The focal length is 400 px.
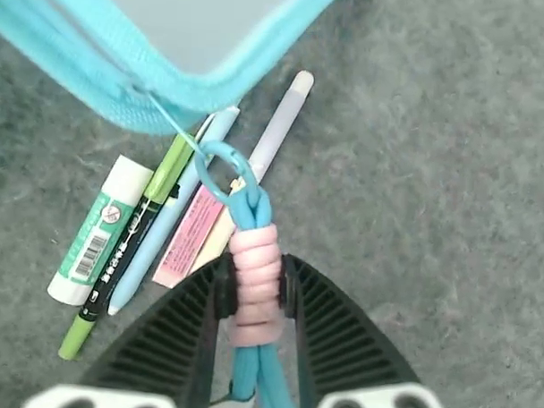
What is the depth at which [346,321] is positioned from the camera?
0.330ft

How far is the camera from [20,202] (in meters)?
0.23

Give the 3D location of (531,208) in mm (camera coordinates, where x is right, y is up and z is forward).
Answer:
(181, -3, 277)

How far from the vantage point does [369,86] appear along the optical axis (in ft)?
0.83

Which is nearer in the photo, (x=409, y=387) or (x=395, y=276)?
(x=409, y=387)

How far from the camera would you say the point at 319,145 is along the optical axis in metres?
0.25

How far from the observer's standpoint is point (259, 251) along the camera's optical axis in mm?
132

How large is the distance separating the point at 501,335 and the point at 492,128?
14.4cm

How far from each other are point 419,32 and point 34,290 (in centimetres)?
27.8

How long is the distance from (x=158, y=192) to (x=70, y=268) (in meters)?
0.06

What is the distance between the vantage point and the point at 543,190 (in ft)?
0.91

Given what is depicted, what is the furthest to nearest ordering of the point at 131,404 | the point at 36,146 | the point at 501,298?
the point at 501,298
the point at 36,146
the point at 131,404

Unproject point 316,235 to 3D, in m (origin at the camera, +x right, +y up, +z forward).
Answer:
(0.028, -0.020, 0.252)

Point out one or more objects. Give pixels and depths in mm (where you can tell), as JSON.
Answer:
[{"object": "blue pen", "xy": [171, 215], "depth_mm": 235}, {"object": "glue stick", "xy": [89, 237], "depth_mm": 223}, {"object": "pink bead", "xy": [256, 259], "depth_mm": 131}, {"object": "white pen", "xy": [278, 124], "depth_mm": 237}, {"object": "green pen", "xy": [126, 259], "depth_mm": 233}, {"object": "zip cord", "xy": [250, 209]}]

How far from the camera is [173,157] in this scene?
23.1cm

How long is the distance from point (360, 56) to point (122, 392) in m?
0.23

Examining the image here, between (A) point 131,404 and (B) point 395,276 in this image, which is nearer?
(A) point 131,404

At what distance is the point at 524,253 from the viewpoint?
278 mm
